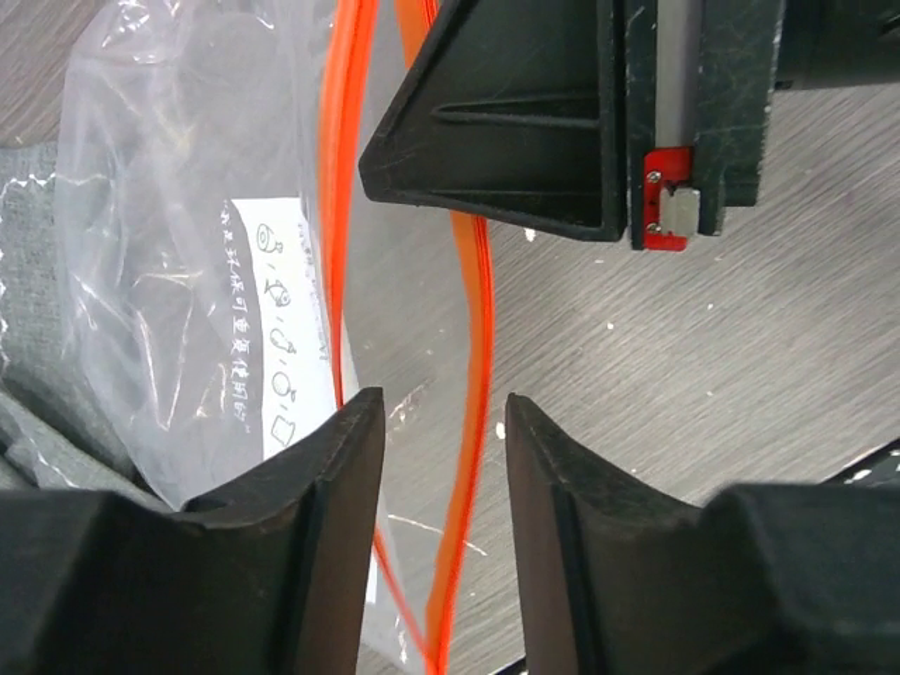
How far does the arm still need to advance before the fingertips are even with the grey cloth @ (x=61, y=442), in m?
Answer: roughly 0.06 metres
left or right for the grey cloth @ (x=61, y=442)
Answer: left
